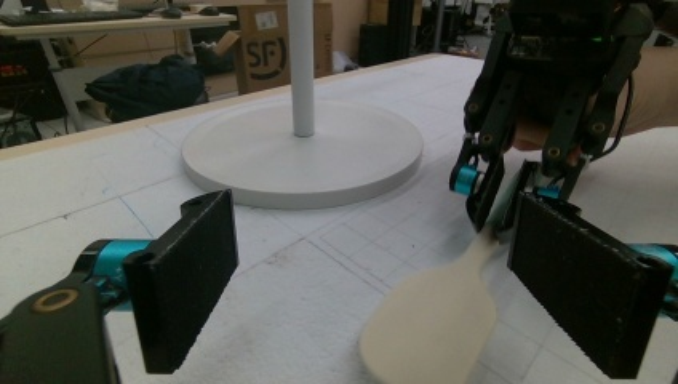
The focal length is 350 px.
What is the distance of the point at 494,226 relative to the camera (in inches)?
7.25

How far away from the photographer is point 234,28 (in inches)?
68.47

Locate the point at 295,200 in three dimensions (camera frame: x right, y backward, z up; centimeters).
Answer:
(-2.9, -22.8, -0.6)

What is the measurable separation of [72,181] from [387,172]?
236 millimetres

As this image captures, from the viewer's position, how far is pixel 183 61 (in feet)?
3.613

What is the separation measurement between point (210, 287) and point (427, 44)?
398.9 cm

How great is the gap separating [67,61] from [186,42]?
2.303 ft

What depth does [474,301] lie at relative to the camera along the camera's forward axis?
0.440 ft

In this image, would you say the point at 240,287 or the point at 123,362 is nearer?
the point at 123,362

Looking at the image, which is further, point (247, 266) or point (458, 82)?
point (458, 82)

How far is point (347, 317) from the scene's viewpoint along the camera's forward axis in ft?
0.513

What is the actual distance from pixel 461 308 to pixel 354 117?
254mm

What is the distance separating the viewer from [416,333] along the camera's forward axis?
0.116 meters

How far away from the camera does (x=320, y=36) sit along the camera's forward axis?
191.2 cm

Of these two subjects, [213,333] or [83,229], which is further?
[83,229]

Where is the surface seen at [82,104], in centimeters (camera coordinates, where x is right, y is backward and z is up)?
(-135.1, -180.9, 46.0)

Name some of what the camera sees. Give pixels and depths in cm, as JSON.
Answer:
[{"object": "blade", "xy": [427, 328], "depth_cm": 11.8}]

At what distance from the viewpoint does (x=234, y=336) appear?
5.80 inches
